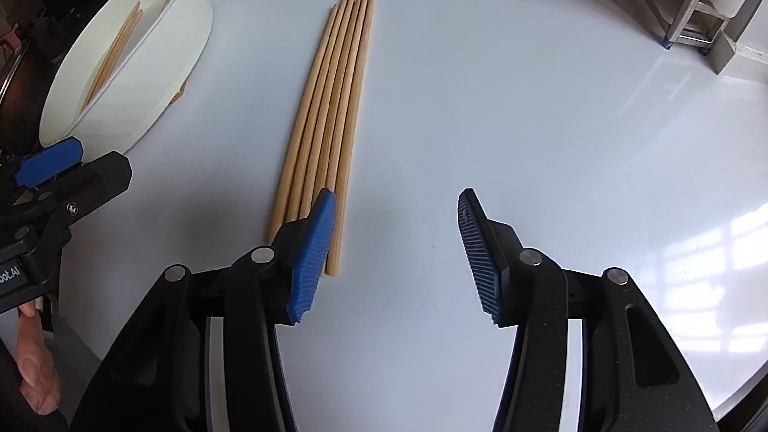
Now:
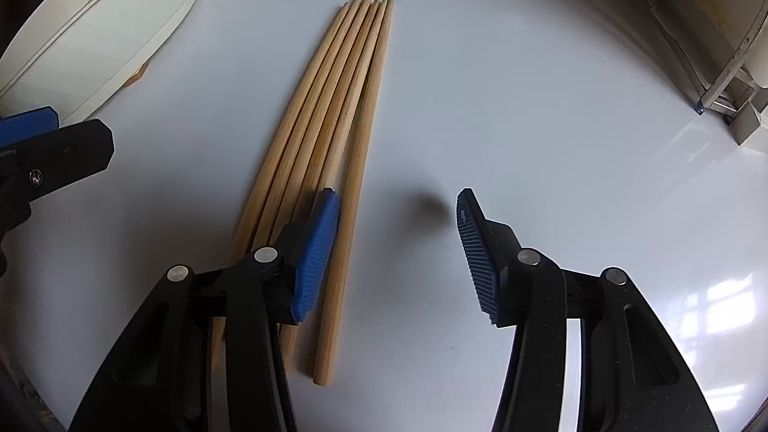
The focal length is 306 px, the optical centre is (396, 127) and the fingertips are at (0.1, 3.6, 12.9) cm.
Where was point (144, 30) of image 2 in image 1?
[179, 57]
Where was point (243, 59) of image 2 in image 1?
[261, 69]
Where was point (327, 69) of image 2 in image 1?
[325, 70]
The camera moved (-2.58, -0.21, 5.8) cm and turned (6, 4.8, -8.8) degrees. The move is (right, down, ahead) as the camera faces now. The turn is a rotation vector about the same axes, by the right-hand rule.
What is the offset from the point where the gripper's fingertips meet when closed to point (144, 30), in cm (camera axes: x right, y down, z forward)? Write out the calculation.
Same point in image 1: (179, 57)
Lens distortion: too large to triangulate
Estimated depth ~ 15.6 cm
Right of the camera ~ -18.1 cm
Down from the camera ~ -6.9 cm
Offset = (right, down, depth) - fingertips = (-18.1, -6.9, 15.6) - (0.1, 3.6, 12.9) = (-18.2, -10.5, 2.7) cm
Would closing now pinch that exact spot? no
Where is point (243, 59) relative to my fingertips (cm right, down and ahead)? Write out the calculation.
Same point in image 1: (261, 69)
Lens distortion: too large to triangulate
Estimated depth ~ 18.5 cm
Right of the camera ~ -10.3 cm
Down from the camera ~ -4.6 cm
Offset = (right, down, depth) - fingertips = (-10.3, -4.6, 18.5) - (0.1, 3.6, 12.9) = (-10.4, -8.2, 5.6) cm
Would closing now pinch that exact spot? no
